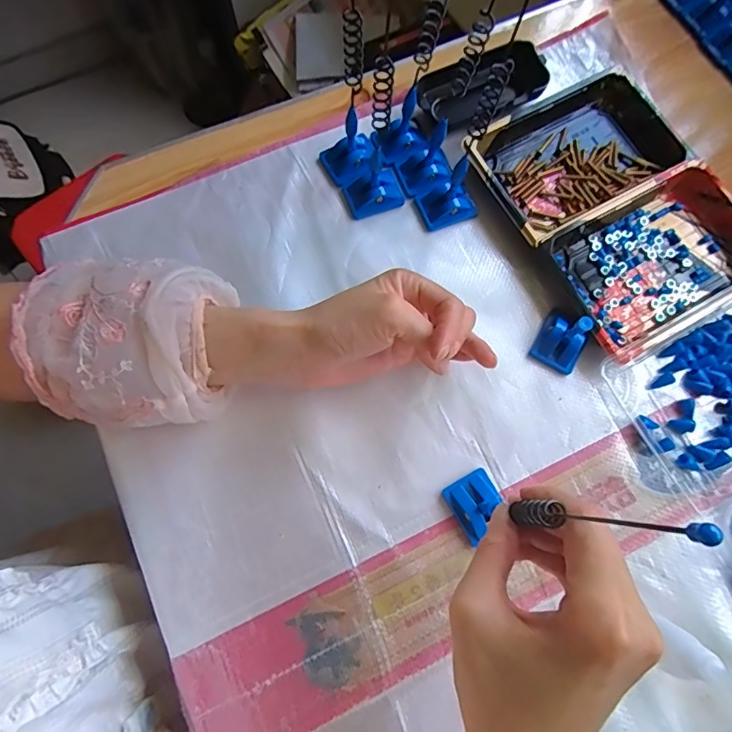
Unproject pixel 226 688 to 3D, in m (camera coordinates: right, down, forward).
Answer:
(-0.087, 0.203, 0.304)

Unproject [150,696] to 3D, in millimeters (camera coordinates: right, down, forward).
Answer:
(-156, 239, 350)

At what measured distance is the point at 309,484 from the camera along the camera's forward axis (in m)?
0.34

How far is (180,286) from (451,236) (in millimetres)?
218

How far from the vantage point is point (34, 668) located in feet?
0.85

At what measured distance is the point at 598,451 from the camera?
35.4 centimetres

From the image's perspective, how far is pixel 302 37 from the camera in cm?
102.6

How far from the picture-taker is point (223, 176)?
40.5 centimetres

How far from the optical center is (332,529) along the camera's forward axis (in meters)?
0.33

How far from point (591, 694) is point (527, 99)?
426mm

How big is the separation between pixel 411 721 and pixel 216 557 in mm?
161

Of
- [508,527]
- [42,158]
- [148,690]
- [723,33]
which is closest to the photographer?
[508,527]

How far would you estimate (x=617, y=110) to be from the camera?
0.43 m

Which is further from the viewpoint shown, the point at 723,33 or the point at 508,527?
the point at 723,33

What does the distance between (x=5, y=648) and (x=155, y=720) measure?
0.486 feet

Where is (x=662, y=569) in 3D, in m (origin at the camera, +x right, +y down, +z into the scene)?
(0.203, 0.139, 0.332)

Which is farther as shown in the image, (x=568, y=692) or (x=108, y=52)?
(x=108, y=52)

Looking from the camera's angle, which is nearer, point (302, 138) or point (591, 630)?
point (591, 630)

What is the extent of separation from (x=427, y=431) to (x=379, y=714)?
181mm

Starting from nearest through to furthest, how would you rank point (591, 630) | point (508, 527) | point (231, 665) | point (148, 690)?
point (591, 630) → point (508, 527) → point (231, 665) → point (148, 690)

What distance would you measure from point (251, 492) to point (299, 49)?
1043 millimetres

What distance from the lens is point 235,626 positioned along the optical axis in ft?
1.03

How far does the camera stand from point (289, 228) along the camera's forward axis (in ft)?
1.29
